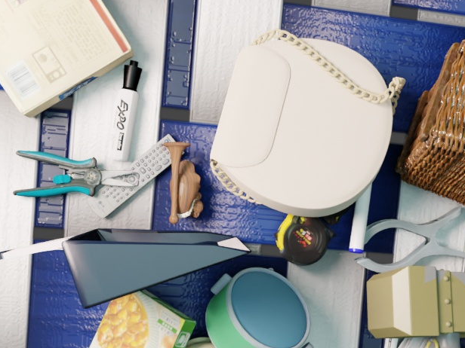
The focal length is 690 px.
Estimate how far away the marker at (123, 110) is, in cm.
86.9
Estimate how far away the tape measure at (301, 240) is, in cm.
91.2
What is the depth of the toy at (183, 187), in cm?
87.5
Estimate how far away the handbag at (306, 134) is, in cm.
85.0
